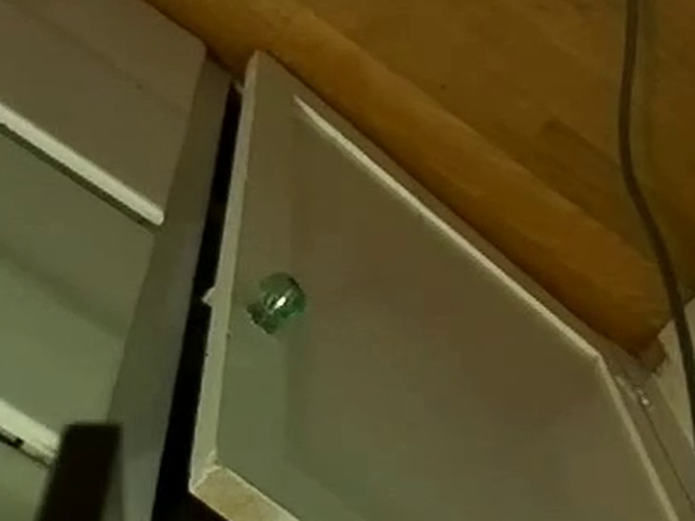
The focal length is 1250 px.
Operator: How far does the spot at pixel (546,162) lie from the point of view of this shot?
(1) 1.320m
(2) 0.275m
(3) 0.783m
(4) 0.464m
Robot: 1
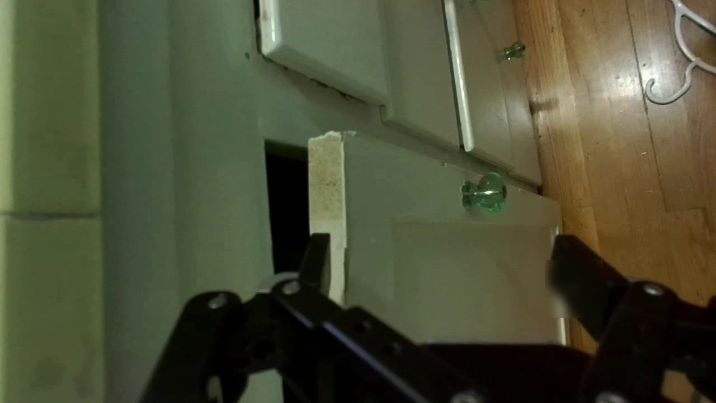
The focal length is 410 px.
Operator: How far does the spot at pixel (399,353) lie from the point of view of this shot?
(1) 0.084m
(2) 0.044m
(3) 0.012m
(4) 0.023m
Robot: 1
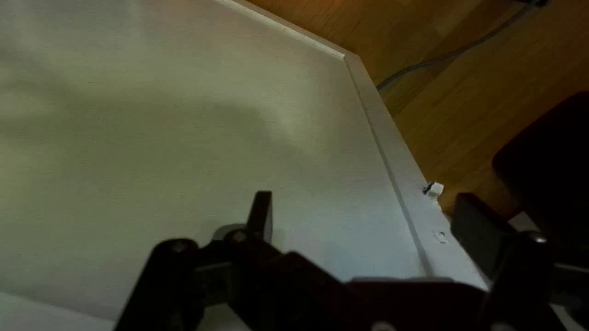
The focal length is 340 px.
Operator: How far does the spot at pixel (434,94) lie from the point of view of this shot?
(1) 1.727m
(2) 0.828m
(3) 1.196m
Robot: 2
